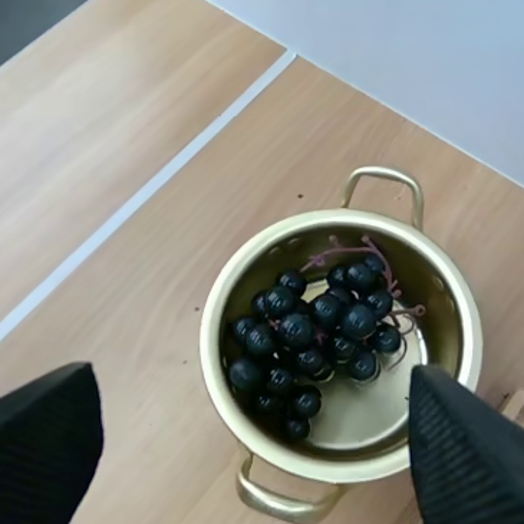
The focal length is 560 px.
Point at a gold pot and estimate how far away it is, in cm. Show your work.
Position in the image: (359, 438)
Edge pixels: (220, 416), (460, 272)
Size in the image = √((460 − 220)² + (416 − 272)²) = 280 px
Physical size ≈ 16.5 cm
Distance = focal length × physical size ÷ size in the image = 560 × 16.5 ÷ 280 = 33.0 cm
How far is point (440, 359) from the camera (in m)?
0.358
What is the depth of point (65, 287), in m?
0.430
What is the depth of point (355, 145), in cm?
47.7
